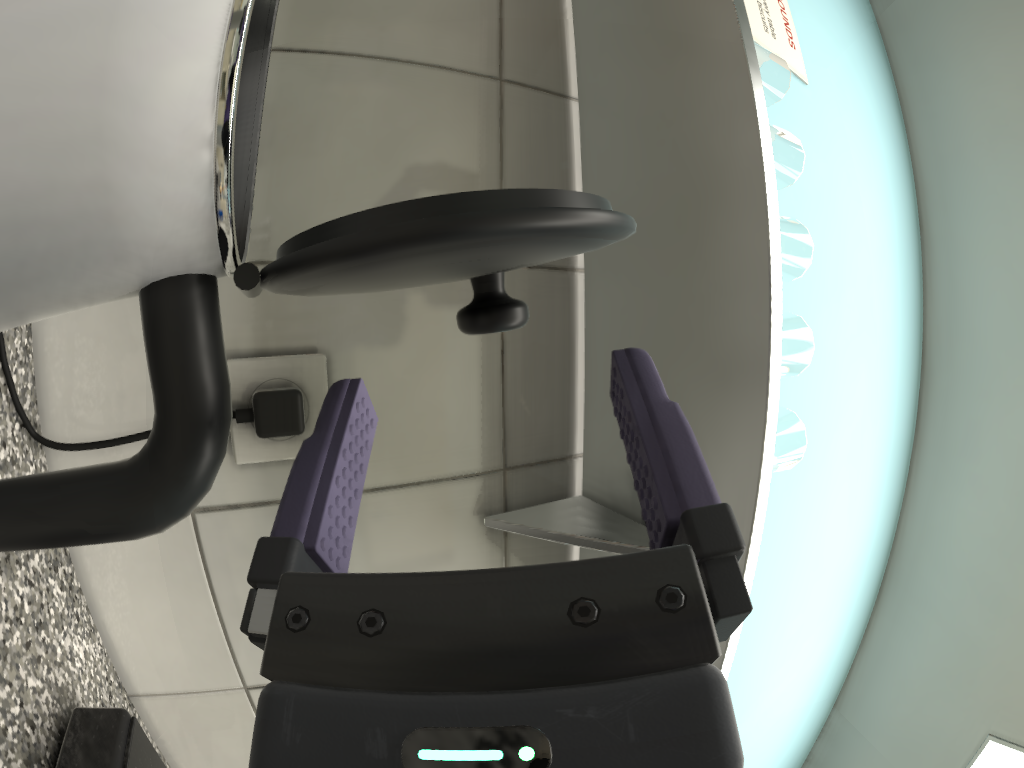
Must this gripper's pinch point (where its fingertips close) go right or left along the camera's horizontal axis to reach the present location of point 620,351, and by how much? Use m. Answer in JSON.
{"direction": "right", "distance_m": 0.036}

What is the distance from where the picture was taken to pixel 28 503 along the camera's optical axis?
7.7cm

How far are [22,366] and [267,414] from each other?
8.56 inches

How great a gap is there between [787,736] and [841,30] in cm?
253.4

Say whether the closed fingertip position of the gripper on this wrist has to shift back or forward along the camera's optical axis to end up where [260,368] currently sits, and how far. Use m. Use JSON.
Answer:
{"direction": "forward", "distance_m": 0.197}

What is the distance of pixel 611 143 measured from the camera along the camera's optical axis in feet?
1.344

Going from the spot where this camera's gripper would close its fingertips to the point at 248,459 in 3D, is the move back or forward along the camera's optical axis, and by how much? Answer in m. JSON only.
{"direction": "forward", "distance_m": 0.198}

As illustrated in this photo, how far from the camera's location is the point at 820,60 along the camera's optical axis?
2.606 feet

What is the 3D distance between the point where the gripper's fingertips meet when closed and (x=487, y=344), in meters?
0.314

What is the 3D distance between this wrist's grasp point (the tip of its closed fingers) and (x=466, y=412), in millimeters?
312

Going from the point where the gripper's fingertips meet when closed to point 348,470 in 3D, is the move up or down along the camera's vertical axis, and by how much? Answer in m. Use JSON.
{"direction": "down", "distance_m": 0.020}

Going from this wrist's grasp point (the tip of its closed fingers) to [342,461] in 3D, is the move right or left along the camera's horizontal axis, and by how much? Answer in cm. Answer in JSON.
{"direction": "left", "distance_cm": 3.4}

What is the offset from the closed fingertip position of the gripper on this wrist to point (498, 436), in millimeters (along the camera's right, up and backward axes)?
(-7, -51, -328)

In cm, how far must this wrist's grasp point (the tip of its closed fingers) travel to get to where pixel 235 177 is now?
13.5

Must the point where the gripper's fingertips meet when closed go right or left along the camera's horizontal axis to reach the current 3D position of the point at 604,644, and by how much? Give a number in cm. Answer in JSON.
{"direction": "right", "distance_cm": 1.9}

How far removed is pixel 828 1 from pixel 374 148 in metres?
1.573

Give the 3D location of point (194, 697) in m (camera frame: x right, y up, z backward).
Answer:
(-0.323, -0.319, -0.320)

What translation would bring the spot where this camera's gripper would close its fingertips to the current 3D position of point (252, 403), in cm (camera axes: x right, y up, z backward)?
(-18.6, -1.4, -18.0)

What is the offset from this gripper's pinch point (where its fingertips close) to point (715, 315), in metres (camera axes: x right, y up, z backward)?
(0.162, 0.053, -0.200)

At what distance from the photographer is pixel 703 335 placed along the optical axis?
1.125 feet
